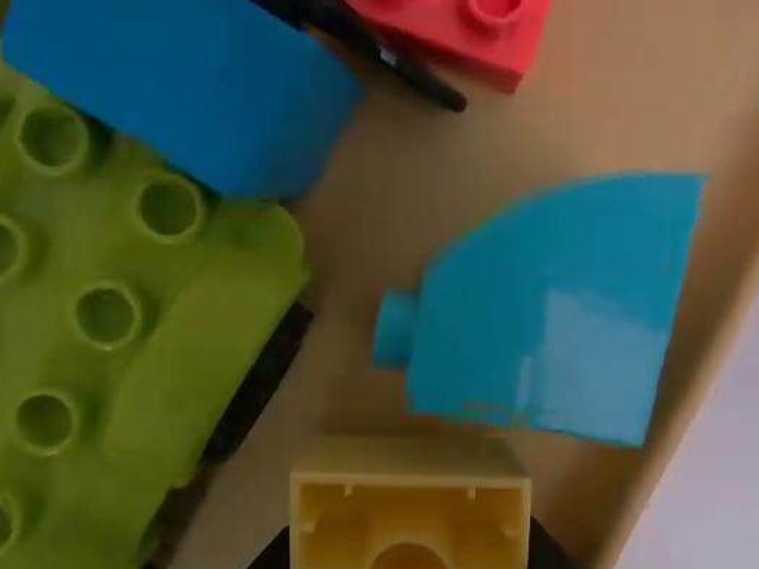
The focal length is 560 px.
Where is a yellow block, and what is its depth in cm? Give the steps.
Location: (411, 538)
Edges: (291, 562), (526, 562)
Size in pixels = 526 - 291 = 235 px
Actual size: about 3.1 cm
Distance from the camera = focal length * actual size / size in pixels = 560 * 3.1 / 235 = 7.4 cm
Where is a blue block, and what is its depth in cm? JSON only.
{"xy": [192, 84], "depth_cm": 6.2}
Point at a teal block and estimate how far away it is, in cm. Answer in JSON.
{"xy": [552, 314], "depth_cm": 6.6}
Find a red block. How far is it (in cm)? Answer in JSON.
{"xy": [464, 26], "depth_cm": 8.2}
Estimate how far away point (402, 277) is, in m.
0.10
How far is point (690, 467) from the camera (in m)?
0.10
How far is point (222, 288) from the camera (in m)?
0.07
